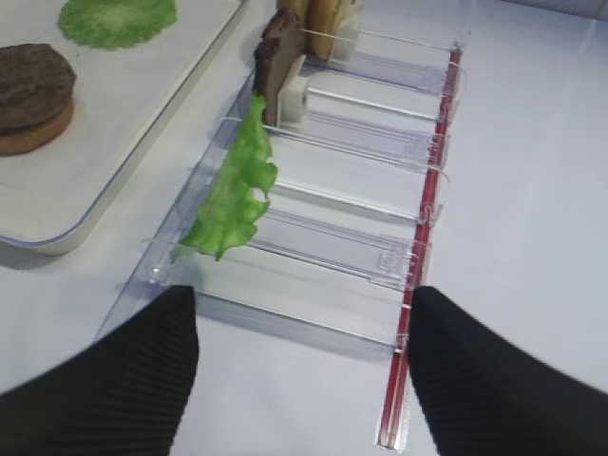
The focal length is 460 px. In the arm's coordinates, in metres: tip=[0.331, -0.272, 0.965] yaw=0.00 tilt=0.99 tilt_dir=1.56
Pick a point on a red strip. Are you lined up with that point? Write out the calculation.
Red strip: at (400, 366)
Where the gripper would land if lowered vertically: (296, 450)
Offset right in the picture ≈ 0.063 m
Offset up in the picture ≈ 0.047 m
Picture right, in the arm's axes = (cos(yaw), sin(yaw)) = (cos(0.00), sin(0.00)) = (1.000, 0.000)
Picture up, in the arm's axes = (-sin(yaw), cos(yaw)) = (0.000, 1.000)
Move = offset right × picture right + offset up × picture up = 0.063 × (1.000, 0.000) + 0.047 × (0.000, 1.000) = (0.063, 0.047) m
Target = tip + move = (0.331, -0.272) + (0.063, 0.047) = (0.394, -0.225) m
Length of the move = √(0.063² + 0.047²) = 0.079 m
Lined up (within 0.02 m)? 0.079 ≥ 0.02, so no
